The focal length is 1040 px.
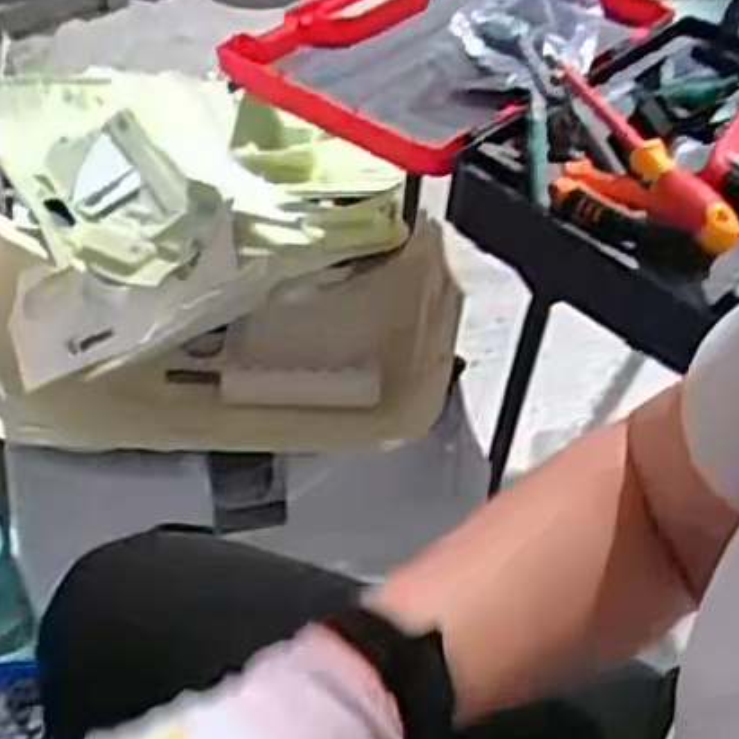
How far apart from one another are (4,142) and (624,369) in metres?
0.81

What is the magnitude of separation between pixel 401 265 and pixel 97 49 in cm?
113.3

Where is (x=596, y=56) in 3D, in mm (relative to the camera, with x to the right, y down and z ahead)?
(197, -270, 923)

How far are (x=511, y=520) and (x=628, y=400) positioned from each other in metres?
1.00

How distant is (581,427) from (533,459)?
0.09 m

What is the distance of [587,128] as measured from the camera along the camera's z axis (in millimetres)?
871

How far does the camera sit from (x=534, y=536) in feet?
1.35

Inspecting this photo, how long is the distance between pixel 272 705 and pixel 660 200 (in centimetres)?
56.2

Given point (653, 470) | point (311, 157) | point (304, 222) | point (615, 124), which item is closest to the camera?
point (653, 470)

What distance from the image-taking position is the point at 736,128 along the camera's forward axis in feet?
2.71

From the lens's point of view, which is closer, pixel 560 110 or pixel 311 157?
pixel 560 110

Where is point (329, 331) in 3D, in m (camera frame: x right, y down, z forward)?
(-0.040, -0.037, 1.057)

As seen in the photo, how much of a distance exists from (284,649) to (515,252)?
1.664 ft

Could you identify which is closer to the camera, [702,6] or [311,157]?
[702,6]

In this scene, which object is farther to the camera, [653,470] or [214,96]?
[214,96]

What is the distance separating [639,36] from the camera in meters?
0.97

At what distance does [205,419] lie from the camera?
3.456 ft

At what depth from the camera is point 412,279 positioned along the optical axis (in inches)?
41.89

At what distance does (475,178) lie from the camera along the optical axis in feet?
2.66

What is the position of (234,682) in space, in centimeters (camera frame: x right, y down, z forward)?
(-4.7, 10.9, 35.3)

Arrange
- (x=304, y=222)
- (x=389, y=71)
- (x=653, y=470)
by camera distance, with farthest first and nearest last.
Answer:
(x=304, y=222) → (x=389, y=71) → (x=653, y=470)

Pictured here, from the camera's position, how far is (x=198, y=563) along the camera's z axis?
519mm

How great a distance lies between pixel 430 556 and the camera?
40.6cm
